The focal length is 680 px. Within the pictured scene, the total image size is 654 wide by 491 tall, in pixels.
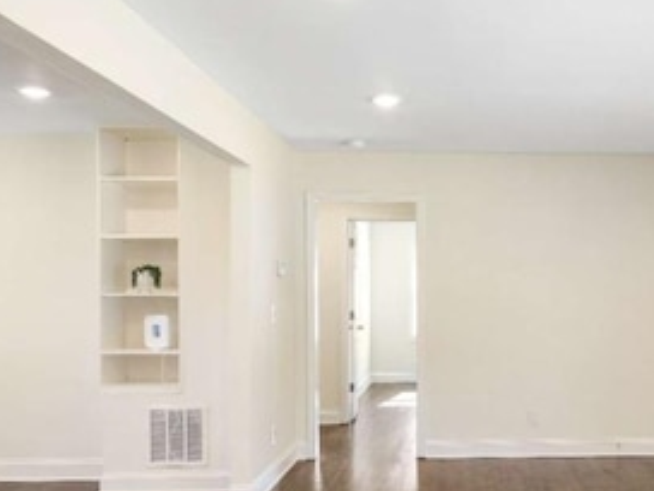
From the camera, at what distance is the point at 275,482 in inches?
195

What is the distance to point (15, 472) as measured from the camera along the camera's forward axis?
5.51 metres

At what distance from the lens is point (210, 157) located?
506 centimetres

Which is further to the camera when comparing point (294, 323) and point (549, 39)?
point (294, 323)

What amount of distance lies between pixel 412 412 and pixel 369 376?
2.37 meters

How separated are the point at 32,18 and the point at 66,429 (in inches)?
151

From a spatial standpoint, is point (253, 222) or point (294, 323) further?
point (294, 323)

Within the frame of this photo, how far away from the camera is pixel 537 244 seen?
5.35 metres

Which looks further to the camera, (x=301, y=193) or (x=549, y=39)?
(x=301, y=193)

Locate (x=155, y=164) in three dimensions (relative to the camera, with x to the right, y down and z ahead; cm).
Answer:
(-113, -55, 527)

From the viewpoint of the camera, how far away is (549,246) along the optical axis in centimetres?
534

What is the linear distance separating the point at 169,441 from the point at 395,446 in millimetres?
2023

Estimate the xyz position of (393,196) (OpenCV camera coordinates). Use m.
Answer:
(0.57, -0.39, 5.60)

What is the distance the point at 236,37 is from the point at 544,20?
136 cm

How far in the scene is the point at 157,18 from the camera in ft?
10.2

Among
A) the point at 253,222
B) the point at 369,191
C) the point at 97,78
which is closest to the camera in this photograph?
the point at 97,78

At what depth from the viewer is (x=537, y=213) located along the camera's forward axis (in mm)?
5376

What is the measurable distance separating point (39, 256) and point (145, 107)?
2719mm

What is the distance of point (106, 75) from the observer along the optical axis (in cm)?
284

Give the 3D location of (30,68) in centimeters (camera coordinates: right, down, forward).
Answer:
(-141, -86, 392)

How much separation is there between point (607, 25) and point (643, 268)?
3037 millimetres

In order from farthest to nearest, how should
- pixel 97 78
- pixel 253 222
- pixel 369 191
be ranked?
pixel 369 191 > pixel 253 222 > pixel 97 78

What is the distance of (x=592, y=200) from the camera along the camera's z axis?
531 cm
